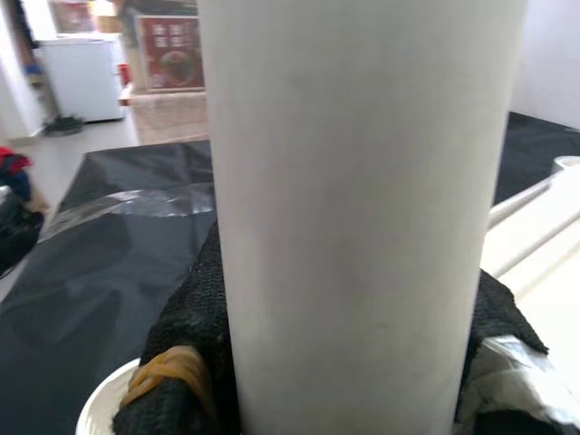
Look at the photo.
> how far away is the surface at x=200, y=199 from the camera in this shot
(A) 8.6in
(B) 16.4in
(B)
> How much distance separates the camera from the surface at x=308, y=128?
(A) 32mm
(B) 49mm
(B)
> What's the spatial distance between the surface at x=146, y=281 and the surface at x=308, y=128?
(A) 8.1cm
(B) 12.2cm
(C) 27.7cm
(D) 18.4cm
(C)
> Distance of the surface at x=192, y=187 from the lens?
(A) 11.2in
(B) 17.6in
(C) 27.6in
(B)
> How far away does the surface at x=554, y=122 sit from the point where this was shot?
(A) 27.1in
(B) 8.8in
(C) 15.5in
(A)
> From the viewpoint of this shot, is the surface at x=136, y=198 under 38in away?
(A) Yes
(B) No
(A)
